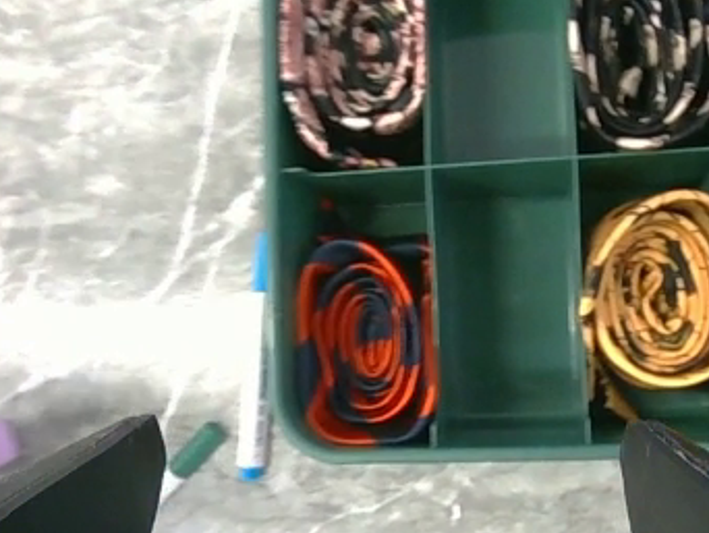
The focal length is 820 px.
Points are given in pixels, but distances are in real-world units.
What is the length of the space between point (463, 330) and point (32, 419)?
0.235 metres

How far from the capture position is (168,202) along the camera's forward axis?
43.7cm

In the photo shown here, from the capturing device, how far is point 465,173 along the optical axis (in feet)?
1.124

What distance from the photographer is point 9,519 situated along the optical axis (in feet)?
0.324

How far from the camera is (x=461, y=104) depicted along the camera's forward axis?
1.332 ft

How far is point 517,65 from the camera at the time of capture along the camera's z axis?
0.403 meters

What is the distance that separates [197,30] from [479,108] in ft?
0.512

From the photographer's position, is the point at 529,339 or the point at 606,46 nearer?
the point at 606,46

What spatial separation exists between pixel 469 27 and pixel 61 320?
0.260 metres

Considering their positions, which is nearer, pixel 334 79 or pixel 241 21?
pixel 334 79

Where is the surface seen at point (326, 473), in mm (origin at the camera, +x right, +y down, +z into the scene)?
(-14, 103, 400)

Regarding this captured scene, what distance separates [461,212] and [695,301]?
0.388 ft

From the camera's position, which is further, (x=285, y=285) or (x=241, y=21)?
(x=241, y=21)

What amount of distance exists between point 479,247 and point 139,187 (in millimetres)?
183

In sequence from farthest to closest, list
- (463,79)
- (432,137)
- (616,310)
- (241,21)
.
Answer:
(241,21) → (463,79) → (432,137) → (616,310)

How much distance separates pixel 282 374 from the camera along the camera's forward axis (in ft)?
1.071

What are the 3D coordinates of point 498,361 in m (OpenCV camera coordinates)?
(0.069, 0.045, 0.383)

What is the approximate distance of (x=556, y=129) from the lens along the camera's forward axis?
39.4 centimetres

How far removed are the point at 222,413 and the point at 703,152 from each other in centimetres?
25.7

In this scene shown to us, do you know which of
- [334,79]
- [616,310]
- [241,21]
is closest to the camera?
[616,310]

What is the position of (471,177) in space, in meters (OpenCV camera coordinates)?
(0.050, -0.038, 0.351)

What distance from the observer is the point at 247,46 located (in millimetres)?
438

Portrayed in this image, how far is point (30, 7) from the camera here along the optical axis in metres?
0.470
